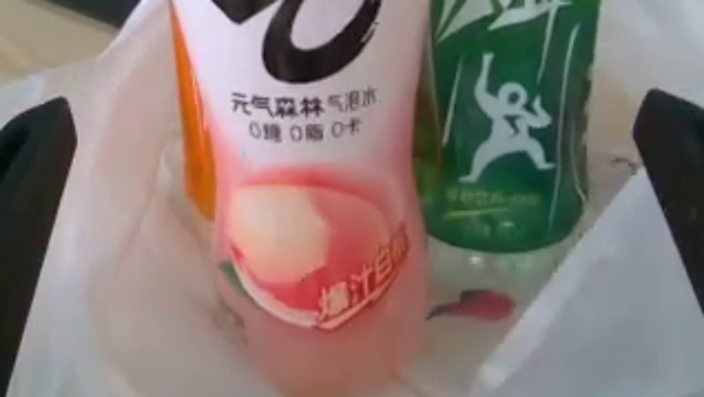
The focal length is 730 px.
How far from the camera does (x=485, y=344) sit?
9.48 inches

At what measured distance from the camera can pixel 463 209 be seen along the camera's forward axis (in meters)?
0.251

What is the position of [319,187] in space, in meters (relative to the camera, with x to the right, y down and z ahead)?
(-0.008, -0.003, 0.178)

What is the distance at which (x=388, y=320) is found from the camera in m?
0.210

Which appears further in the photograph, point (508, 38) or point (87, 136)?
point (87, 136)

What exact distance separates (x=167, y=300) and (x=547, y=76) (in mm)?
141

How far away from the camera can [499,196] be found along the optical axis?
246 mm

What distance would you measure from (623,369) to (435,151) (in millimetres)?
90

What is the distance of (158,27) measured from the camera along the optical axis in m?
0.270

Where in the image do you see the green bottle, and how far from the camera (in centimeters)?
[521, 38], 21.6 centimeters

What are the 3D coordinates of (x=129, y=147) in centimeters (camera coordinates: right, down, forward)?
(-8.5, -1.9, 27.3)

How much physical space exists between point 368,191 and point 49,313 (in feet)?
0.328

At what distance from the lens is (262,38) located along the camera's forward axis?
0.498 ft

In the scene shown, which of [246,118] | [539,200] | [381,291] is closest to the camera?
[246,118]

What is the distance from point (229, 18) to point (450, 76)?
3.80 inches

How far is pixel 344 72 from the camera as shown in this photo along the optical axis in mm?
159

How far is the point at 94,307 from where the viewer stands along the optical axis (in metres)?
0.221
